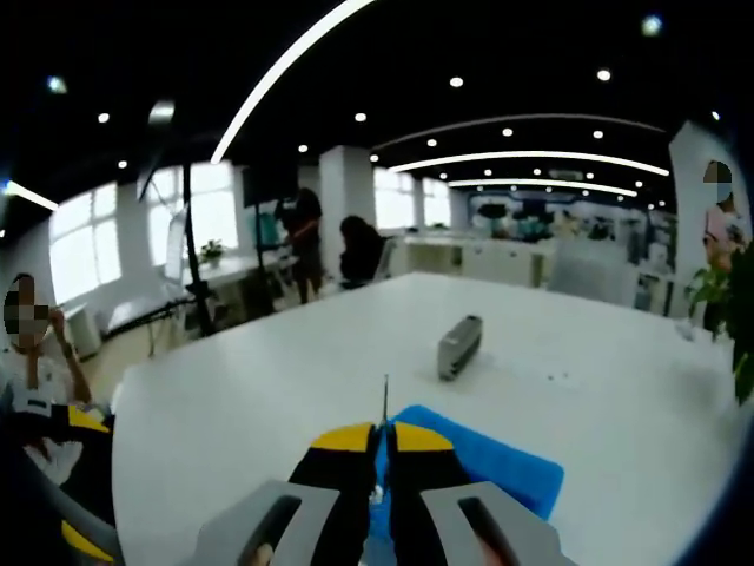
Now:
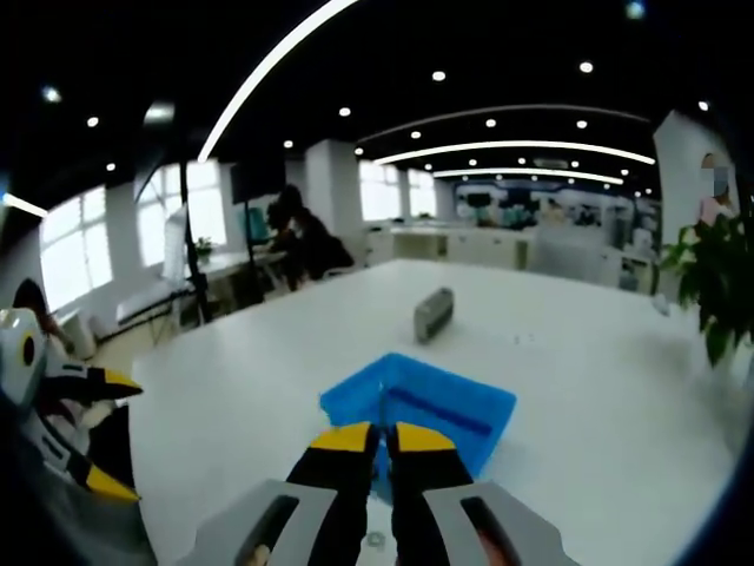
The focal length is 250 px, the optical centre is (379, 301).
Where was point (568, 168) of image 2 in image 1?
[583, 179]
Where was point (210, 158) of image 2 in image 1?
[223, 160]
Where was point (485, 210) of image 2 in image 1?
[500, 221]
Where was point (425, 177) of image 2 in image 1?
[440, 186]
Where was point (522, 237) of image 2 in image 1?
[538, 250]
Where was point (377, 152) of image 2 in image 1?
[392, 160]
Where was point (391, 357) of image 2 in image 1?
[418, 409]
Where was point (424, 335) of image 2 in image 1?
[449, 372]
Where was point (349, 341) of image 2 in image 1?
[361, 374]
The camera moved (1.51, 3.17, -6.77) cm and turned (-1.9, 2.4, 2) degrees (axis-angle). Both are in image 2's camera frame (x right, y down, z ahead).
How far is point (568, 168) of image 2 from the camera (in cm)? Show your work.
In image 1: (583, 179)
Lens distortion: too large to triangulate
Depth by eye ~ 340.4 cm
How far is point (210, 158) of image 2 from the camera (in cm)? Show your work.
In image 1: (223, 160)
Lens distortion: too large to triangulate
Depth by eye ~ 306.6 cm
